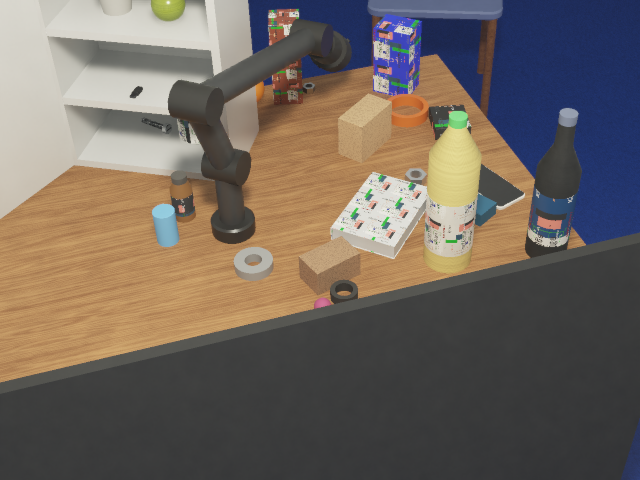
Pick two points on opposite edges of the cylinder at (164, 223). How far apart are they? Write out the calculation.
Real size ≈ 8.2 cm
Edges: (161, 204), (169, 246)
Size in the image = √((169 - 161)² + (246 - 204)²) = 43 px
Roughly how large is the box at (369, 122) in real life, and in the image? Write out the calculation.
Real size ≈ 14.6 cm
Edges: (339, 150), (391, 103)
Size in the image = √((391 - 339)² + (150 - 103)²) = 70 px
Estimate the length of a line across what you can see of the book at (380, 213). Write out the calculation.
Real size ≈ 13.3 cm
Edges: (349, 203), (415, 224)
Size in the image = √((415 - 349)² + (224 - 203)²) = 69 px
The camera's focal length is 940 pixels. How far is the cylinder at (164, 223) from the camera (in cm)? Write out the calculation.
Depth = focal length · real size / size in the image = 940 · 8.2 / 43 = 179.3 cm
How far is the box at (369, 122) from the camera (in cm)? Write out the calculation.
Depth = focal length · real size / size in the image = 940 · 14.6 / 70 = 196.1 cm
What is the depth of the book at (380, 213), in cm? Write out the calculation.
Depth = focal length · real size / size in the image = 940 · 13.3 / 69 = 181.2 cm
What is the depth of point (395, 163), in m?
1.96
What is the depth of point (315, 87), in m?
2.19
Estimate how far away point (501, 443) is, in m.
1.64
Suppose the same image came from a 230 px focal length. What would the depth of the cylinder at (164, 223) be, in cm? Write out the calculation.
Depth = focal length · real size / size in the image = 230 · 8.2 / 43 = 43.9 cm
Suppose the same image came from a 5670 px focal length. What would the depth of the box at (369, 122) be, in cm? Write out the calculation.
Depth = focal length · real size / size in the image = 5670 · 14.6 / 70 = 1182.6 cm
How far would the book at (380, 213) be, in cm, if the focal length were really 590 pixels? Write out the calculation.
Depth = focal length · real size / size in the image = 590 · 13.3 / 69 = 113.7 cm
